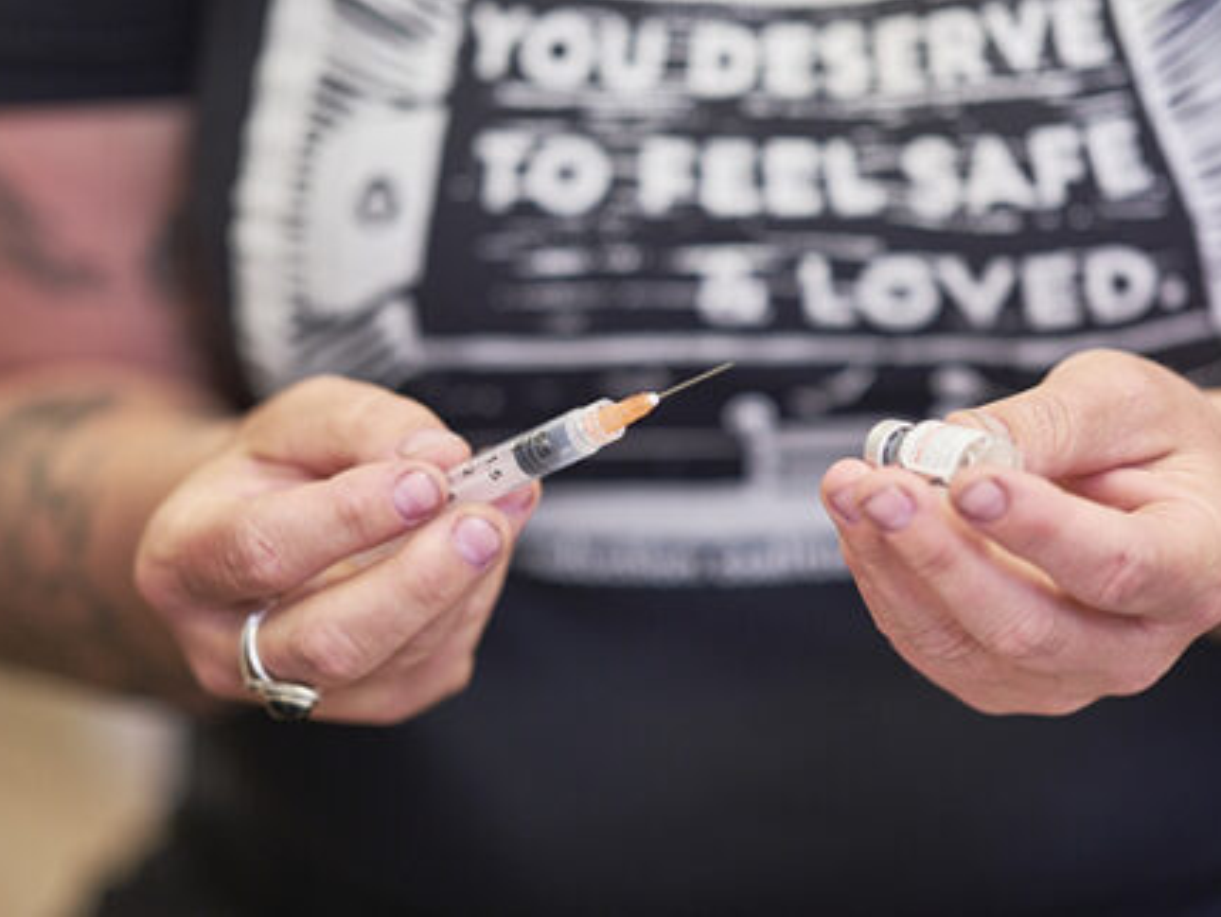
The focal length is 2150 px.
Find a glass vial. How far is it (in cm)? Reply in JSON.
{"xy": [938, 447], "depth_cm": 50.5}
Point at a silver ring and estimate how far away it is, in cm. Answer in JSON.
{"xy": [268, 685], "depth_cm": 54.5}
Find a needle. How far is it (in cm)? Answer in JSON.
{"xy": [648, 401], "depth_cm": 52.7}
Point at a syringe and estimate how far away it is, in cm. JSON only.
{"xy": [557, 444], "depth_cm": 53.4}
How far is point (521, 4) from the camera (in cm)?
63.1
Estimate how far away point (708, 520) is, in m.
0.648
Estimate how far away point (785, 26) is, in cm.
63.7
